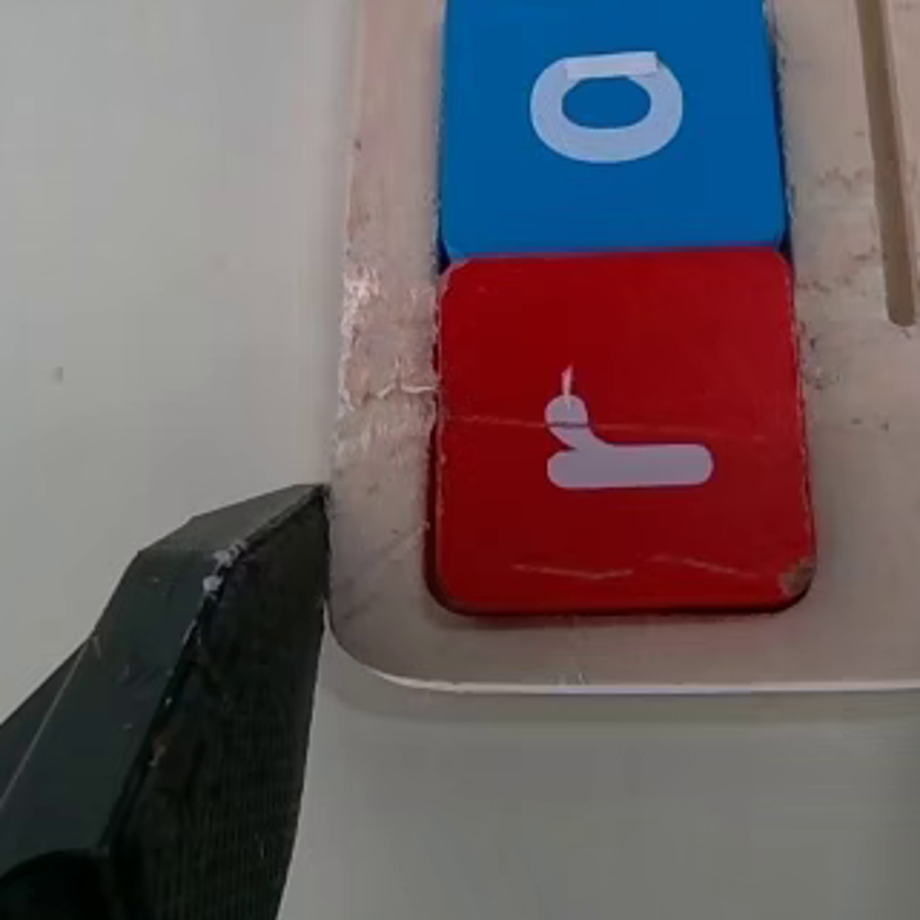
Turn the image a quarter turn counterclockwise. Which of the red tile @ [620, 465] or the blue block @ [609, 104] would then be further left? the blue block
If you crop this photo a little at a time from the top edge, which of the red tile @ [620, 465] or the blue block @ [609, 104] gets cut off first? the blue block
